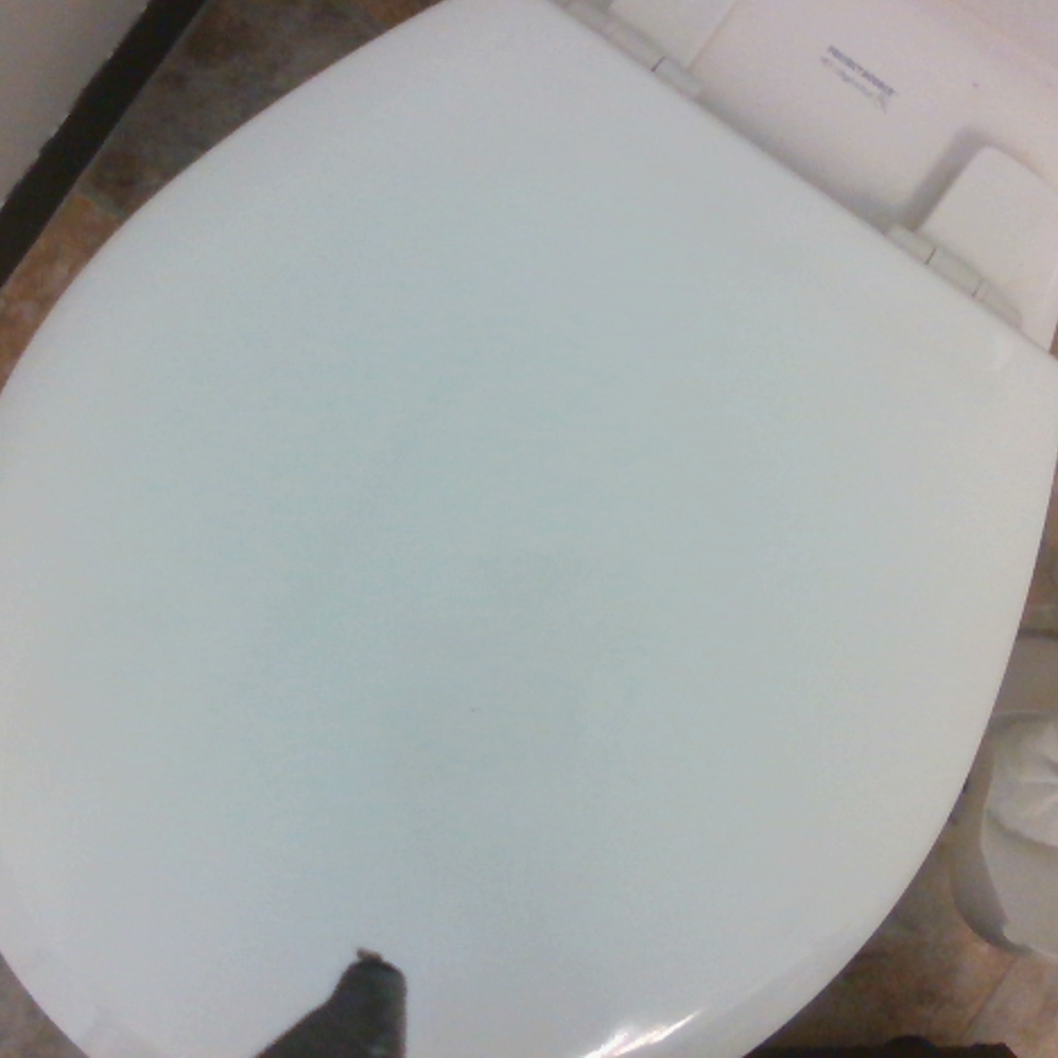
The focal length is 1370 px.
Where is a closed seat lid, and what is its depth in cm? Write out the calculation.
Location: (484, 561)
Edge pixels: (40, 331), (878, 923)
Span in pixels = √((878 - 40)² + (923 - 331)²) = 1026 px
Actual span ≈ 28.9 cm
Depth = focal length · actual span / span in pixels = 1370 · 28.9 / 1026 = 38.6 cm
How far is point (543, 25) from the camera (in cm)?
42.1
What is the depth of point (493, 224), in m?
0.398
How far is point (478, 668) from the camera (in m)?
0.382
